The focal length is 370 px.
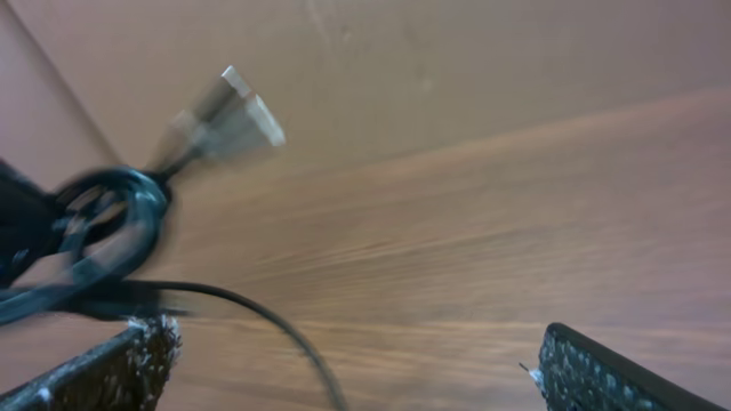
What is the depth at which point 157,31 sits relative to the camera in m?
0.70

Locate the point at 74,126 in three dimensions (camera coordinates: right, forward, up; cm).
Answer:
(-70.3, 89.7, 18.9)

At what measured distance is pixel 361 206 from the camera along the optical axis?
55.2cm

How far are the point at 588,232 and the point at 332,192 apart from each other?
400mm

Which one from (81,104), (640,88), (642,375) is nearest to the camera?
(642,375)

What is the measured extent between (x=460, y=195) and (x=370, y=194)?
15.2cm

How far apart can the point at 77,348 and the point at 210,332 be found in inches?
9.89

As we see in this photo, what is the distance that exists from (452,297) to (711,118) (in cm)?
36.5

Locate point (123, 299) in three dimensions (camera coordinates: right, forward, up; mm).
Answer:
(-122, 189, -49)

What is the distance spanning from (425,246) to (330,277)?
4.52 inches

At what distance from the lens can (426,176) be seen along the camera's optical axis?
0.56 meters

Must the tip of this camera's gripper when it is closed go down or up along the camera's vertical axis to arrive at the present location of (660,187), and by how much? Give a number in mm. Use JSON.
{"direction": "up", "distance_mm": 50}

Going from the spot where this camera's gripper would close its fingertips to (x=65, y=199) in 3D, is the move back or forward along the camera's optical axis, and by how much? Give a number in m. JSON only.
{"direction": "forward", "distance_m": 0.095}

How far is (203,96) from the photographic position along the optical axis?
0.74 meters

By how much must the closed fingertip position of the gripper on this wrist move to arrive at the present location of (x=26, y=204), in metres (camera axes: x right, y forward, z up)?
(-0.163, 0.084, 0.034)

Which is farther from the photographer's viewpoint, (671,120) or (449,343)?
(671,120)

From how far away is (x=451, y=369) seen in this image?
275mm

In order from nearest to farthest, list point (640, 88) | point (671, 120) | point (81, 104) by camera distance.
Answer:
point (671, 120), point (640, 88), point (81, 104)

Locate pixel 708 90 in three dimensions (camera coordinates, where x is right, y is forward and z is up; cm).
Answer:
(43.2, 45.9, 14.0)

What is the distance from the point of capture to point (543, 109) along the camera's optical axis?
0.55 metres

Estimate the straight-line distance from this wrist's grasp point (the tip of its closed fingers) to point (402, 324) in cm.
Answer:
24.9

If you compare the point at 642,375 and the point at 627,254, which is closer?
the point at 642,375

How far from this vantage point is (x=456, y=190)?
0.49 meters

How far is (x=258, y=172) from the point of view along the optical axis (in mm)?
806

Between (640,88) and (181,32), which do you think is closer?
(640,88)

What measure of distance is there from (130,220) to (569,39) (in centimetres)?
54.5

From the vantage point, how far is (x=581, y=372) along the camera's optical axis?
0.256ft
